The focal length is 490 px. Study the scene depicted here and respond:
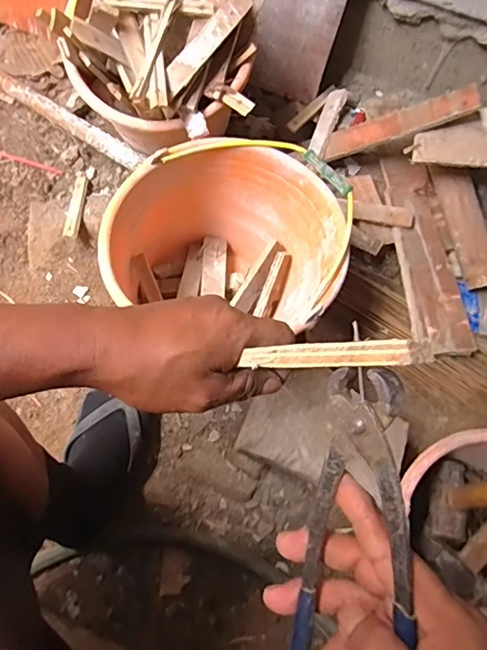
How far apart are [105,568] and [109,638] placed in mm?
87

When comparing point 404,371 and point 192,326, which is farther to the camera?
point 404,371

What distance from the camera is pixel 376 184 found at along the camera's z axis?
36.40 inches

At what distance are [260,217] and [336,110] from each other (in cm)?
31.8

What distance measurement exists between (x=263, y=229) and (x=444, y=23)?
1.566ft

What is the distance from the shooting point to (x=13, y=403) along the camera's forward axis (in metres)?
0.756

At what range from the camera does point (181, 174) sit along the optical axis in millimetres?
649

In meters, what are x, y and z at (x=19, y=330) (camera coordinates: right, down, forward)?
(-0.119, 0.003, 0.249)

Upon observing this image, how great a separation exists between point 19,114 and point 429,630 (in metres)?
1.011

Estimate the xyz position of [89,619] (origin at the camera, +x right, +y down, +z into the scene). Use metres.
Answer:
(-0.221, 0.414, 0.706)

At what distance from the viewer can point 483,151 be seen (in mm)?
792

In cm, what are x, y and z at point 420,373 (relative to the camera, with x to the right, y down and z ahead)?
(28.4, 7.6, 81.9)

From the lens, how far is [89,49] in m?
0.666

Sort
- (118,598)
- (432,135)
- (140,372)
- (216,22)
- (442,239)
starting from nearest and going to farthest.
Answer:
(140,372), (216,22), (118,598), (432,135), (442,239)

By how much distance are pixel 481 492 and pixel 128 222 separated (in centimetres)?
54.9

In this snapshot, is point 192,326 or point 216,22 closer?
point 192,326

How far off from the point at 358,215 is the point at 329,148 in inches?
5.44

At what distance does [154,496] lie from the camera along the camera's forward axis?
752 mm

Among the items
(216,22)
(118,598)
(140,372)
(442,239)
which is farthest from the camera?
(442,239)

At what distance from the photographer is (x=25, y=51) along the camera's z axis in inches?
35.79

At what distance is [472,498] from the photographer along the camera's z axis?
25.46 inches

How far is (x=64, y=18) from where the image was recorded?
64.1cm

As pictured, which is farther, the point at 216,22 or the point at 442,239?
the point at 442,239
